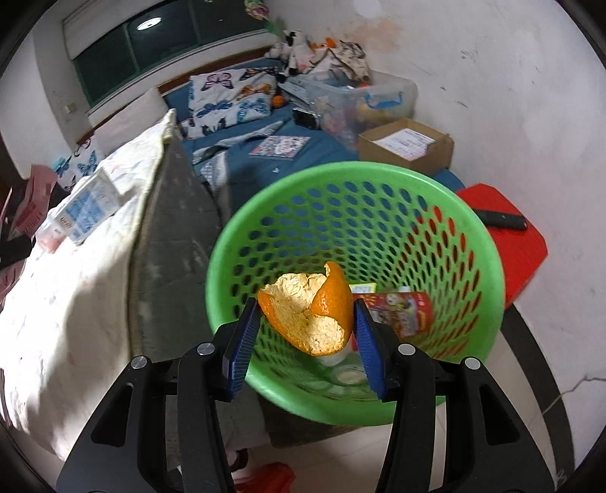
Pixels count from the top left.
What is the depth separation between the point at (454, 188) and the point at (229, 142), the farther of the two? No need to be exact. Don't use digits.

four hundred twenty-eight millimetres

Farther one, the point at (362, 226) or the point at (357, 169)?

the point at (362, 226)

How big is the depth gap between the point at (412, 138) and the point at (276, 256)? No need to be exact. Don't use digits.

three hundred ninety-three millimetres

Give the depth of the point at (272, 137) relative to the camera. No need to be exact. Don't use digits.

nine hundred forty-three millimetres

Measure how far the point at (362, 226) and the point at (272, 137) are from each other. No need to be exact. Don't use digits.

seven hundred ninety-five millimetres

